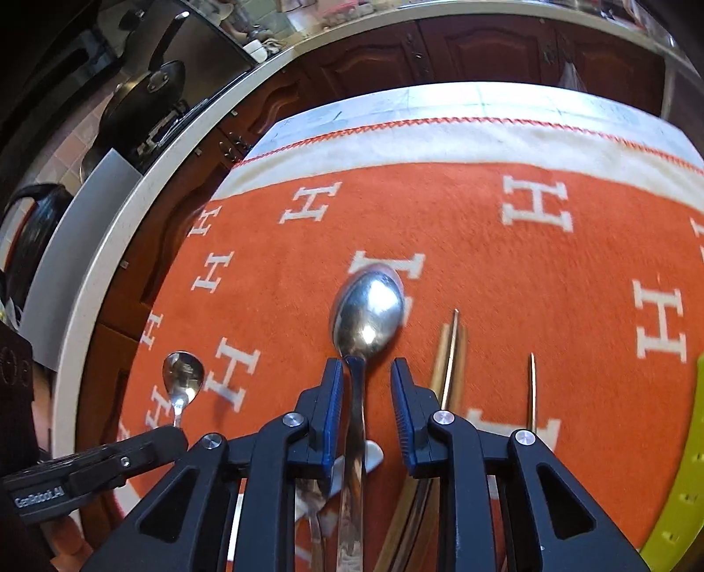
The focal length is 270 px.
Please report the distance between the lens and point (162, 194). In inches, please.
12.5 in.
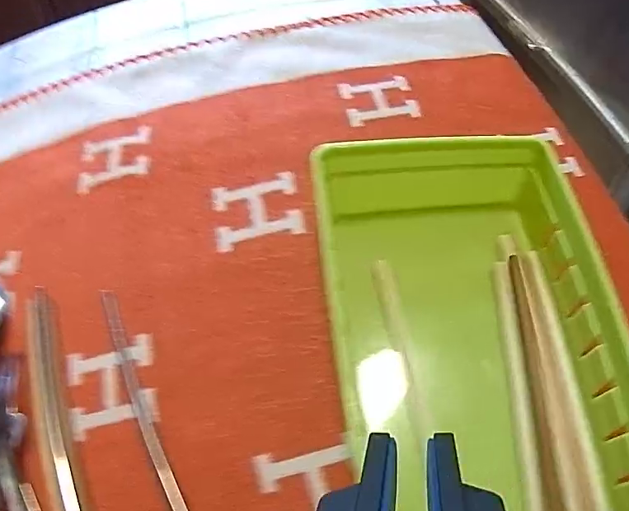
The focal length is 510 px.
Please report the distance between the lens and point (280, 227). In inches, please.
10.6 in.
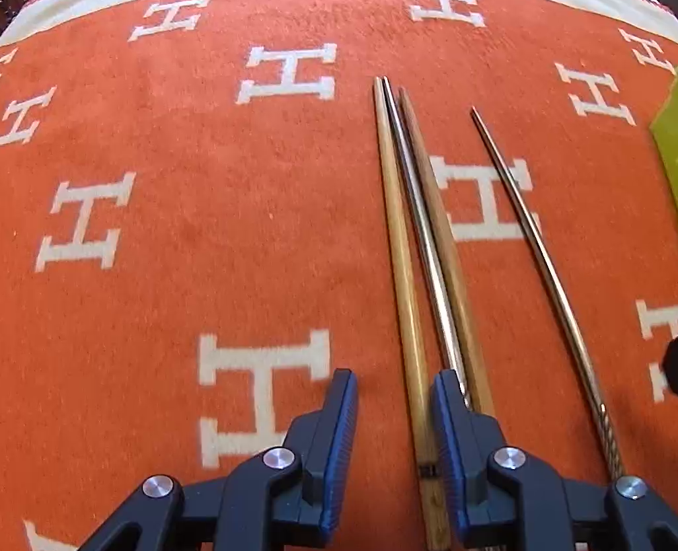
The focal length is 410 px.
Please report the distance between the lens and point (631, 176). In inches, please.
6.5 in.
